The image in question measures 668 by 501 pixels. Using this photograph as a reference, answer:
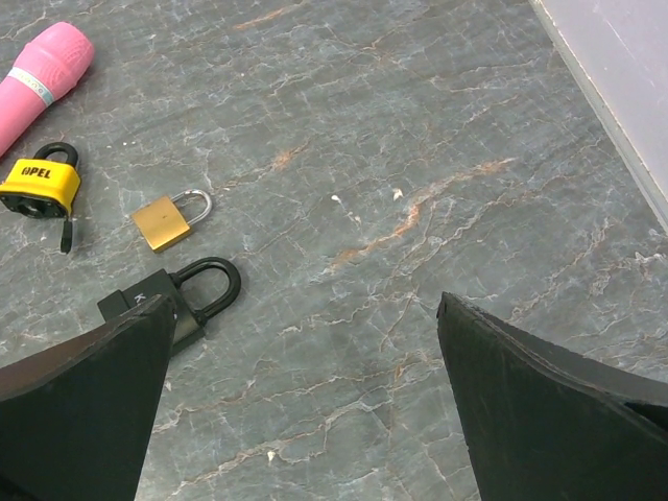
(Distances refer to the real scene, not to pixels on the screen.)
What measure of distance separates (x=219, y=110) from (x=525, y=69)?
10.84 inches

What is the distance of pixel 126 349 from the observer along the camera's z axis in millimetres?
108

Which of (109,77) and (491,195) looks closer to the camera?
(491,195)

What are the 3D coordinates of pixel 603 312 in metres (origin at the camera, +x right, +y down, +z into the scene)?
(0.182, 0.042, 0.313)

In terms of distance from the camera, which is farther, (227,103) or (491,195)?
(227,103)

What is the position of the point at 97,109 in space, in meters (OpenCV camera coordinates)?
(-0.209, -0.125, 0.386)

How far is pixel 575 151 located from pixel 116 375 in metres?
0.381

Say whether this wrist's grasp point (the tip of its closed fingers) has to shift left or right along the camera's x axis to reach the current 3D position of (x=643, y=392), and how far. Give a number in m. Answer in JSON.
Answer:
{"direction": "right", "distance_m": 0.058}

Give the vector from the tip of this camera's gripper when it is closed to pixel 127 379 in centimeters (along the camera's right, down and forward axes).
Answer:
(-4.2, 1.5, -4.0)

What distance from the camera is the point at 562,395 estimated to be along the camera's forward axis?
3.10 inches

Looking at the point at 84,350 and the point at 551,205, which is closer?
the point at 84,350

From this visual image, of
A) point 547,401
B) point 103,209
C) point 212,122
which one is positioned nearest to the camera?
point 547,401

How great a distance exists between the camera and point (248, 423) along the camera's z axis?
0.904ft

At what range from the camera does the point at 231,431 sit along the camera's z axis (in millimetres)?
273

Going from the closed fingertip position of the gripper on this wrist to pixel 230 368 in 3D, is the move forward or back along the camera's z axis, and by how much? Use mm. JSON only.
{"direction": "forward", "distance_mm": 141}

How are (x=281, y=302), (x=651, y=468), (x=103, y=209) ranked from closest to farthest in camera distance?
(x=651, y=468) < (x=281, y=302) < (x=103, y=209)

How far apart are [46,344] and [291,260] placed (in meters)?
0.177

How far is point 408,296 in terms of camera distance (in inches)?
12.40

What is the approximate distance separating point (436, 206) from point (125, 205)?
0.240 m

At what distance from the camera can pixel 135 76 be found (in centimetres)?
40.3

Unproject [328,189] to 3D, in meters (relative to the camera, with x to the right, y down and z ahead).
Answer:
(-0.005, -0.048, 0.353)

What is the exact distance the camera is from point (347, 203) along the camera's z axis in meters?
0.347

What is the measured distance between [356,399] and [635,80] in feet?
1.159

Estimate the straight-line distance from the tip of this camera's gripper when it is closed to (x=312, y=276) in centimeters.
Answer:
17.1

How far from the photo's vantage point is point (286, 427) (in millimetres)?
275

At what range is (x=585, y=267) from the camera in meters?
0.327

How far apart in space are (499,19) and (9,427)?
1.633 feet
